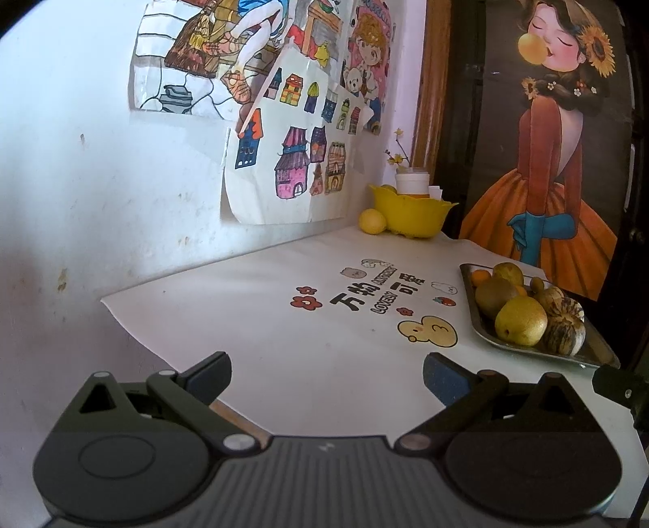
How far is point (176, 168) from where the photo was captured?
26.8 centimetres

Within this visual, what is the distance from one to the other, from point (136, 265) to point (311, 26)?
16.61 inches

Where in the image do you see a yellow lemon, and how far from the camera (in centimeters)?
(372,221), 63.8 centimeters

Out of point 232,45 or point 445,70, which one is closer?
point 232,45

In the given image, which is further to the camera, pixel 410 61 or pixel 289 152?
pixel 410 61

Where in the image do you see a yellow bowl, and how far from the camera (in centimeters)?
(410, 211), 63.3 centimeters

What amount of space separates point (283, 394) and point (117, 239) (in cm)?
20.9

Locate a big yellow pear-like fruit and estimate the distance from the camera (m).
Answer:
[521,321], 0.241 m

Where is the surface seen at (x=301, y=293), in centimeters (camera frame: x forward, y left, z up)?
(32.2, 2.7, -1.2)

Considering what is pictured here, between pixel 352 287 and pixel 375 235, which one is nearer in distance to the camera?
pixel 352 287

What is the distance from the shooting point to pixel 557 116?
0.661m

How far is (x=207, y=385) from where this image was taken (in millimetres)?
108

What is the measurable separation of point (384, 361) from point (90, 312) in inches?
10.68

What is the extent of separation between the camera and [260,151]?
36.5 cm

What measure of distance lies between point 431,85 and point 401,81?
0.091m

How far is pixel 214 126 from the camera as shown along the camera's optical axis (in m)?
0.289

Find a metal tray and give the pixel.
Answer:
(596, 353)

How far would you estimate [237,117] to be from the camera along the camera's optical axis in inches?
12.28

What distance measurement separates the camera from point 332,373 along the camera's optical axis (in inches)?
8.12

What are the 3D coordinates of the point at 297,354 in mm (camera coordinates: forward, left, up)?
(221, 22, -54)

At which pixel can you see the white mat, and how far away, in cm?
(284,325), 25.5 cm

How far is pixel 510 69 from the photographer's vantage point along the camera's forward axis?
0.687 metres
